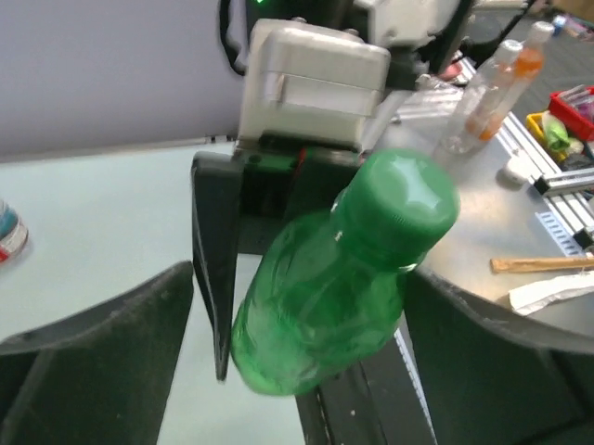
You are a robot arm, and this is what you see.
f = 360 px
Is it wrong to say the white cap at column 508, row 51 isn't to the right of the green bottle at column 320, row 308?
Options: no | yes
yes
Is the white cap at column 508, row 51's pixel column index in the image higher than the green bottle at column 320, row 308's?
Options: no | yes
yes
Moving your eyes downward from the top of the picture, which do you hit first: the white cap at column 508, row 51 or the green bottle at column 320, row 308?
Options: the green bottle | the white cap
the white cap
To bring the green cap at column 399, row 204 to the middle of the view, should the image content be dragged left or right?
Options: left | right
left
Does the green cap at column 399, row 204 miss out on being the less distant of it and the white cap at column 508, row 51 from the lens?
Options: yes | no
no
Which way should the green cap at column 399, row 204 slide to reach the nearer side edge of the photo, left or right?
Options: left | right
right
